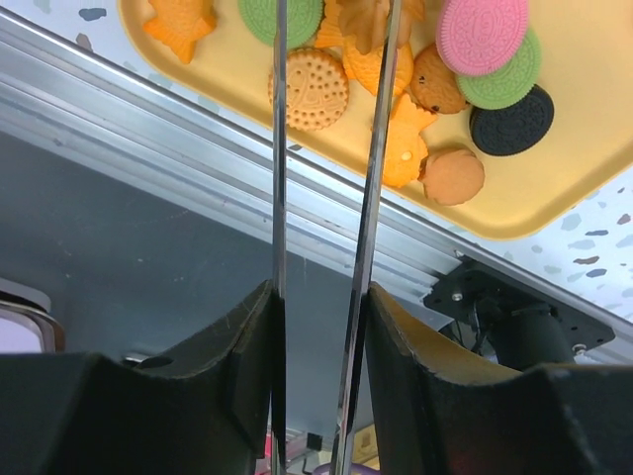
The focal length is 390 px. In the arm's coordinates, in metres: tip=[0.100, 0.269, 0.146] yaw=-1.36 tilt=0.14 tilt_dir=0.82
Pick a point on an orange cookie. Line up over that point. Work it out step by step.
Orange cookie: pixel (365, 20)
Spot straight below the gripper: (340, 123)
Gap right in the image: about 0.012 m
Gap up in the image: about 0.066 m
Image right, in the arm's axes = (cos(yaw), sin(yaw)) = (cos(-1.36), sin(-1.36)) = (0.209, -0.978)
Image up, in the arm's axes = (-sin(yaw), cos(yaw)) = (0.978, 0.209)
Move = gap right * image right + gap up * image up = 0.012 * (0.209, -0.978) + 0.066 * (0.978, 0.209) = (0.067, 0.002) m
Goal = tip + move = (0.100, 0.269) + (0.067, 0.002) = (0.167, 0.271) m
Length of the move = sqrt(0.067^2 + 0.002^2) = 0.067 m
Lined up before the move (within 0.02 m)? 0.067 >= 0.02, so no
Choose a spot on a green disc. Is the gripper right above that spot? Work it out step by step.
Green disc: pixel (506, 81)
Spot straight below the gripper: (340, 123)
Gap right in the image: about 0.089 m
Gap up in the image: about 0.037 m
Image right, in the arm's axes = (cos(yaw), sin(yaw)) = (cos(-1.36), sin(-1.36)) = (0.209, -0.978)
Image up, in the arm's axes = (-sin(yaw), cos(yaw)) = (0.978, 0.209)
Move = gap right * image right + gap up * image up = 0.089 * (0.209, -0.978) + 0.037 * (0.978, 0.209) = (0.055, -0.079) m
Goal = tip + move = (0.100, 0.269) + (0.055, -0.079) = (0.155, 0.190) m
Length of the move = sqrt(0.055^2 + (-0.079)^2) = 0.096 m
Lined up (within 0.02 m)? 0.096 >= 0.02, so no
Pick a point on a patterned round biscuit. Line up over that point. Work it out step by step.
Patterned round biscuit: pixel (309, 89)
Spot straight below the gripper: (340, 123)
Gap right in the image: about -0.018 m
Gap up in the image: about 0.026 m
Image right, in the arm's axes = (cos(yaw), sin(yaw)) = (cos(-1.36), sin(-1.36)) = (0.209, -0.978)
Image up, in the arm's axes = (-sin(yaw), cos(yaw)) = (0.978, 0.209)
Move = gap right * image right + gap up * image up = -0.018 * (0.209, -0.978) + 0.026 * (0.978, 0.209) = (0.022, 0.023) m
Goal = tip + move = (0.100, 0.269) + (0.022, 0.023) = (0.122, 0.292) m
Length of the move = sqrt(0.022^2 + 0.023^2) = 0.032 m
Lined up before the move (within 0.02 m)? 0.032 >= 0.02, so no
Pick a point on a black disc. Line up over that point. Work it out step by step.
Black disc: pixel (509, 121)
Spot straight below the gripper: (340, 123)
Gap right in the image: about 0.101 m
Gap up in the image: about 0.011 m
Image right, in the arm's axes = (cos(yaw), sin(yaw)) = (cos(-1.36), sin(-1.36)) = (0.209, -0.978)
Image up, in the arm's axes = (-sin(yaw), cos(yaw)) = (0.978, 0.209)
Move = gap right * image right + gap up * image up = 0.101 * (0.209, -0.978) + 0.011 * (0.978, 0.209) = (0.032, -0.096) m
Goal = tip + move = (0.100, 0.269) + (0.032, -0.096) = (0.132, 0.173) m
Length of the move = sqrt(0.032^2 + (-0.096)^2) = 0.101 m
Lined up before the move (within 0.02 m)? 0.101 >= 0.02, so no
